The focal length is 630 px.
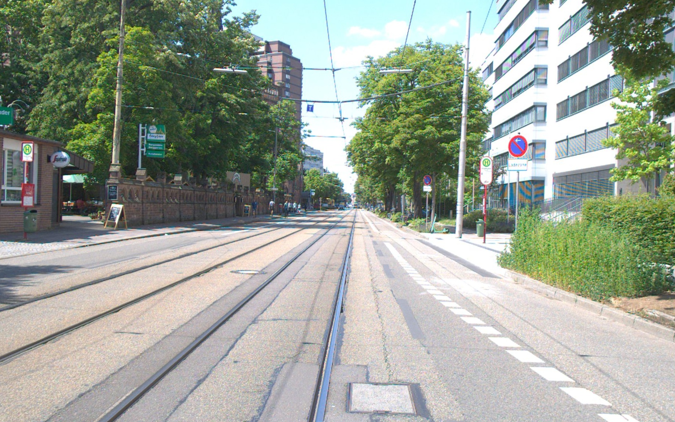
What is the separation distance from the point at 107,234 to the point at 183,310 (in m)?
18.7

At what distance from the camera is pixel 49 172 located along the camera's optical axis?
25.4 meters

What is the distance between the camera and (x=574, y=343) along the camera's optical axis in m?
7.50

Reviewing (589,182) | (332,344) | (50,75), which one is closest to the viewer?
(332,344)

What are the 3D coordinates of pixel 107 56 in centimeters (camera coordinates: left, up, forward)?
(1308, 839, 3586)

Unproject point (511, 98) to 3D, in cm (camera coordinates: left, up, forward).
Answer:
(-1732, 1065, 6217)

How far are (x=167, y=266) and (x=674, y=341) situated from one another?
35.3 ft

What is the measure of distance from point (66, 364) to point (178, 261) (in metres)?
10.3

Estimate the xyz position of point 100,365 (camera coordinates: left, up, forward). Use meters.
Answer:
(2.18, -1.36, 5.85)

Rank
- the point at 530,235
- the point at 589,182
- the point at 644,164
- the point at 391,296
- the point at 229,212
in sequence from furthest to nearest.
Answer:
the point at 229,212 > the point at 589,182 > the point at 644,164 > the point at 530,235 > the point at 391,296

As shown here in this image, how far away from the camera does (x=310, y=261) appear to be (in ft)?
55.6

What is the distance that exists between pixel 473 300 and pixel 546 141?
46.5m

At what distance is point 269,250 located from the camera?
2028 cm

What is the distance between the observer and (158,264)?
605 inches

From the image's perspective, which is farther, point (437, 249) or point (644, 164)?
point (437, 249)

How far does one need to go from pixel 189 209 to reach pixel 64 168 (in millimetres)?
17298

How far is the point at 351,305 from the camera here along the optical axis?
9.95m

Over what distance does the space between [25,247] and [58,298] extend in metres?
10.8

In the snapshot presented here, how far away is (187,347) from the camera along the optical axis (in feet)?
21.9

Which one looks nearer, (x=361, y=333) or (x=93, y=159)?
(x=361, y=333)

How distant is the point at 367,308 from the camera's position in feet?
31.3

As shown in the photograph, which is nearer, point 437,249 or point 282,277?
point 282,277

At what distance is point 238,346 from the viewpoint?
6.76m
